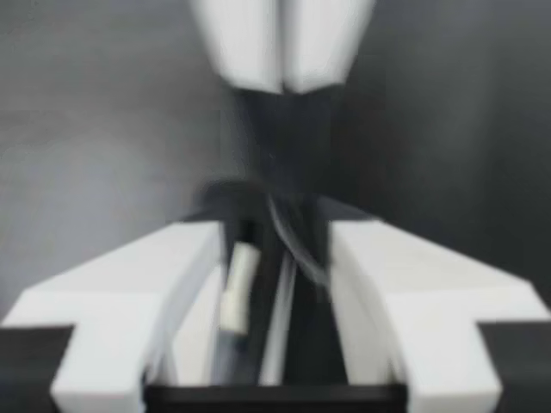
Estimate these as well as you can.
Work out which of the spot at pixel 62,68 and the spot at pixel 279,288 is closer to the camera. Answer: spot at pixel 279,288
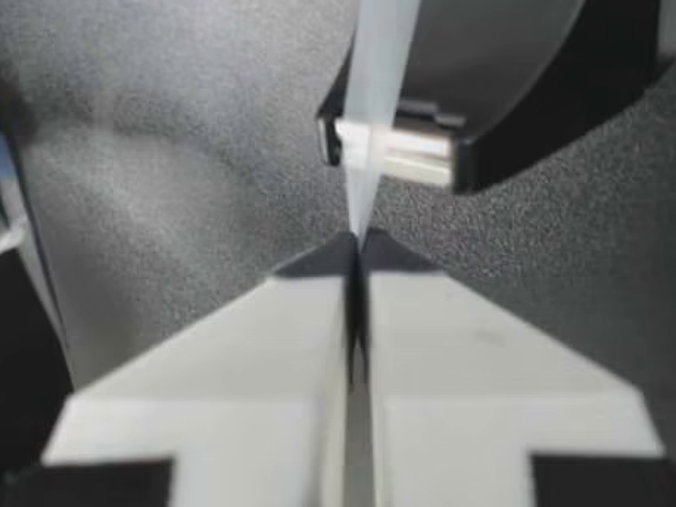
Work out which of the spot at pixel 2,264 and the spot at pixel 603,330 is closer to the camera. Answer: spot at pixel 603,330
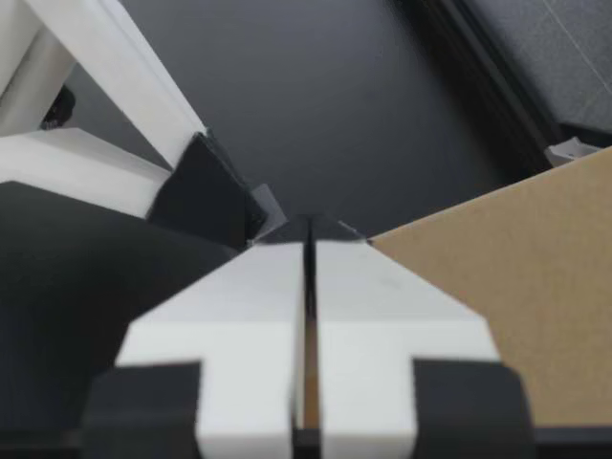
Work out which of the spot at pixel 122,101 and the dark worktop near 316,85 is closer to the camera. Answer: spot at pixel 122,101
